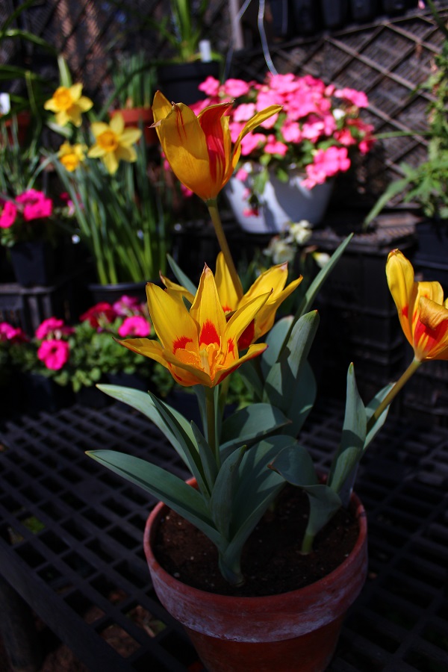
### What's the distance between the terracotta pot at [135, 120] and the pink flower cluster at [299, 122] in centimetres?
55

### How much does the pink flower cluster at [299, 122] measure along its longest side in centimetres?
34

### Guess the length of the clay pot rim at [257, 599]. Give it in centimetres.
22

